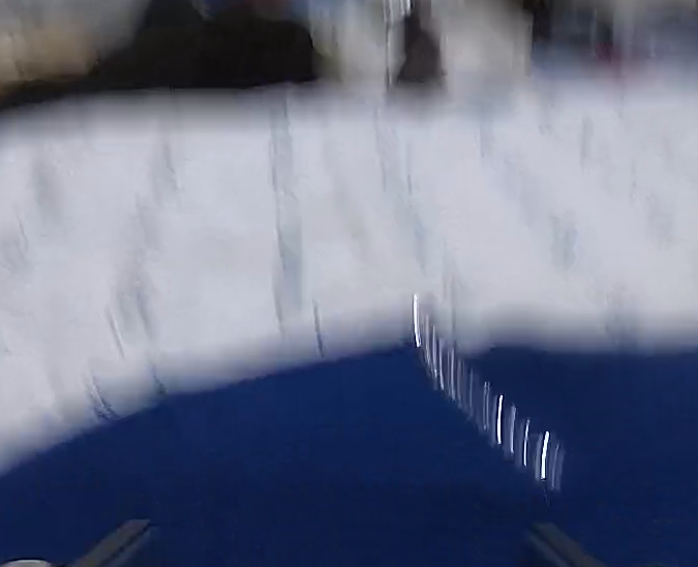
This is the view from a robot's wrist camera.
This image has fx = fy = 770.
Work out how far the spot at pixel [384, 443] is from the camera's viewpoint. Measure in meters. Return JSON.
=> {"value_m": 0.226}
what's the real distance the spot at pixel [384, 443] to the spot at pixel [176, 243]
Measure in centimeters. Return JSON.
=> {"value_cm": 16.0}
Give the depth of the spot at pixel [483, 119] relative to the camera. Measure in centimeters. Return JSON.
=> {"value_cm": 50.8}
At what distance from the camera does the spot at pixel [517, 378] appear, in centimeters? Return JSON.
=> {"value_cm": 25.7}
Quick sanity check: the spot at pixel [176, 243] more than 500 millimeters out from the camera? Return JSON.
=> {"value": false}
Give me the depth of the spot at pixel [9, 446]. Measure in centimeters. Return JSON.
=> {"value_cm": 22.4}
